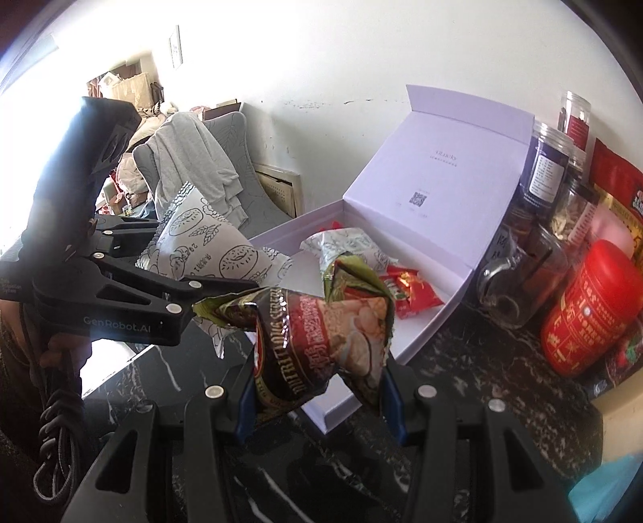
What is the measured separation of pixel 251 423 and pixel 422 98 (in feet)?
1.528

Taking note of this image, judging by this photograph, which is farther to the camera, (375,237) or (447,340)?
(375,237)

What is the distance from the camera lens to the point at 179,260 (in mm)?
135

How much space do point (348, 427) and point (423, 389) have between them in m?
0.151

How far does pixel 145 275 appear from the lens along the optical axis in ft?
0.338

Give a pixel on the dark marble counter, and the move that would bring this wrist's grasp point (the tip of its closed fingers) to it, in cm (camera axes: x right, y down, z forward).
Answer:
[488,365], offset (18.4, 6.0, 8.5)

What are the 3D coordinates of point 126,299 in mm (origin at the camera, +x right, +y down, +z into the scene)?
(-86, 9, 86)

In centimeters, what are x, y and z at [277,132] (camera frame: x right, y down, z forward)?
(-15.8, -54.0, 80.1)

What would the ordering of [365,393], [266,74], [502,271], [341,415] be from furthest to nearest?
[266,74] → [502,271] → [341,415] → [365,393]

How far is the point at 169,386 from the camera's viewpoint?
22.2 centimetres

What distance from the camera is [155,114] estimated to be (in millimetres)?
1537

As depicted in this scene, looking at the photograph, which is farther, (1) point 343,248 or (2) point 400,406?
(1) point 343,248

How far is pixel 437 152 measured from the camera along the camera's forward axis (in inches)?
11.78

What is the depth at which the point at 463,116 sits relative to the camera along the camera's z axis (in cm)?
27.7

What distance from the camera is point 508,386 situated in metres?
0.191

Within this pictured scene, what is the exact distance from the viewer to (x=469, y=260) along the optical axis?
243 millimetres

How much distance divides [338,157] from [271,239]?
473 mm

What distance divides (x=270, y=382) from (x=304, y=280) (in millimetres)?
243
